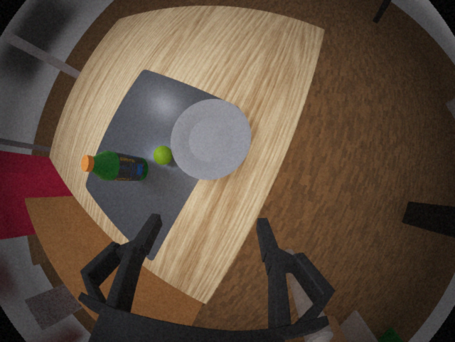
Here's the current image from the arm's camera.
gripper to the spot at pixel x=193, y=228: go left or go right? Left
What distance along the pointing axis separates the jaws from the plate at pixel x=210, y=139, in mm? 241 millimeters
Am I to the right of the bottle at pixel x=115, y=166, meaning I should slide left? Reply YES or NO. YES
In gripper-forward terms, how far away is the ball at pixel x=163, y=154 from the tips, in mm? 209 millimeters
